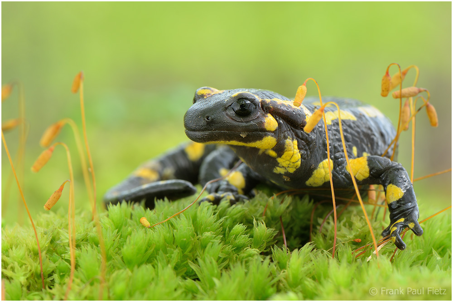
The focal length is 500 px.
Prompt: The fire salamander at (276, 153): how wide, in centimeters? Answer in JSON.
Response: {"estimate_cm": 2.2}

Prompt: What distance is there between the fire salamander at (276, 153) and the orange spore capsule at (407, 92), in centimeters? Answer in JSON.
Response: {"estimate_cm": 3.1}

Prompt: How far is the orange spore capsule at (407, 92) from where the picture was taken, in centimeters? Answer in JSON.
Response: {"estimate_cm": 10.5}

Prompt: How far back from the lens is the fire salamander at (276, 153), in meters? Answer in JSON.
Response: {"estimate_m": 0.115}

